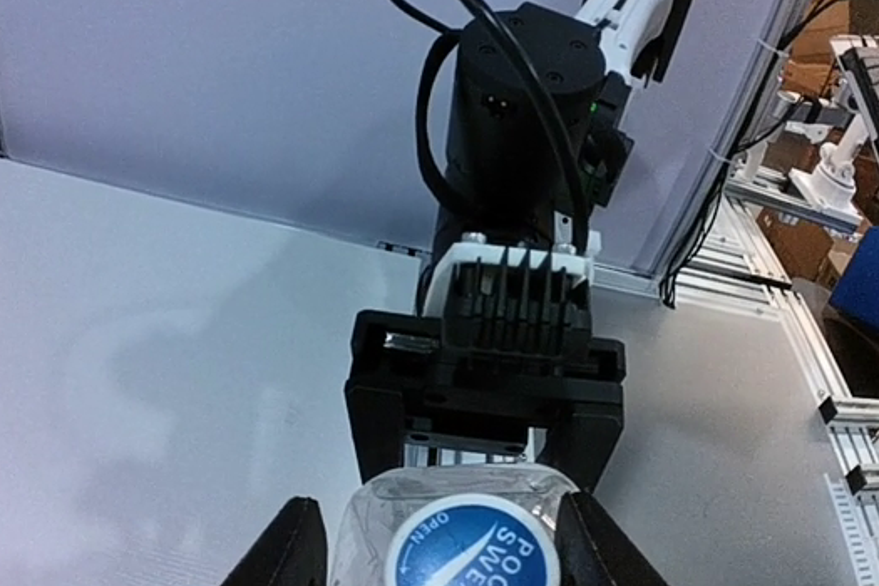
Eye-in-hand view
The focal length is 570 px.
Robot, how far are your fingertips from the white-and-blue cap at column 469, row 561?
1.8 cm
